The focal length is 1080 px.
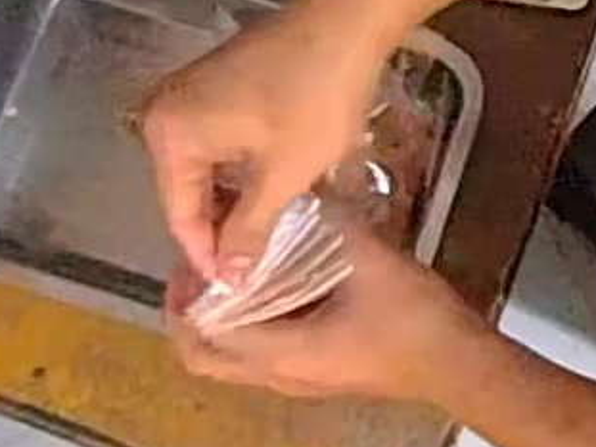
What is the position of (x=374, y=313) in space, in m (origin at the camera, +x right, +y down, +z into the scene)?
(0.036, 0.040, 0.493)

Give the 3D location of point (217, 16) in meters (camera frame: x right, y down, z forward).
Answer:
(-0.048, -0.128, 0.674)

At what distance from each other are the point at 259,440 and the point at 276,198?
25.4 centimetres

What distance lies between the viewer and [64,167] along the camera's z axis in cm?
71.2

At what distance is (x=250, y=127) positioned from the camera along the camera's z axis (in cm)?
43.1

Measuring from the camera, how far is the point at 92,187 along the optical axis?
717 millimetres

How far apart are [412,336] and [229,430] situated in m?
0.203

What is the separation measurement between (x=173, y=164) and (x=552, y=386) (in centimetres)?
18.5

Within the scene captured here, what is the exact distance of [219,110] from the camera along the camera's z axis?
43.1cm

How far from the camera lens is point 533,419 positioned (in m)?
0.455

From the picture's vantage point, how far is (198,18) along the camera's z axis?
2.221 feet

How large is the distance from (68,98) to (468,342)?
343 millimetres

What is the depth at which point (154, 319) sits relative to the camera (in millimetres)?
630

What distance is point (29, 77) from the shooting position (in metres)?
0.704

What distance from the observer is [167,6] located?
67.8cm

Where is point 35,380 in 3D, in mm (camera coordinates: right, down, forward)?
(-148, 89, 674)
